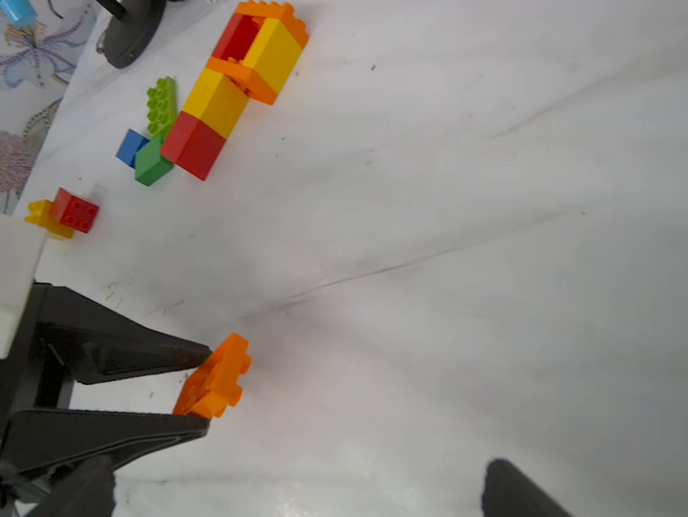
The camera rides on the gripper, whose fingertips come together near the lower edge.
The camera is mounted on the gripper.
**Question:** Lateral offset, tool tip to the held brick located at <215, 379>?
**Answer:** left by 3.7 centimeters

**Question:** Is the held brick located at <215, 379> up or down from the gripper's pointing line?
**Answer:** down

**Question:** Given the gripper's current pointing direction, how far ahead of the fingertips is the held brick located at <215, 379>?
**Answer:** approx. 7.2 centimeters

